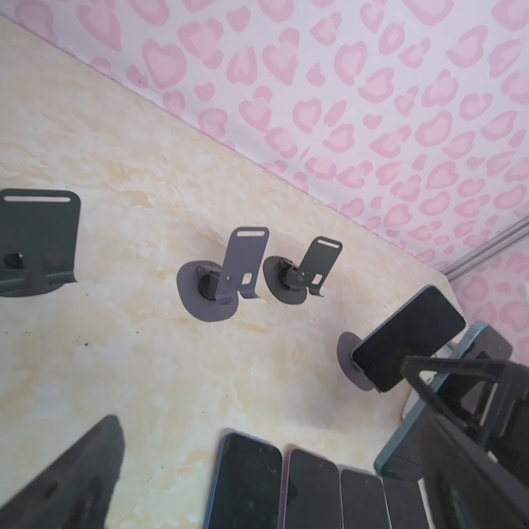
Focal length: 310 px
To line the dark phone stand at pixel [199, 291] up with the gripper, the robot's other arm would have to move it in this image to the right.
In the frame, the round grey stand at pixel [343, 353] relative to the dark phone stand at pixel [199, 291] is on the right.
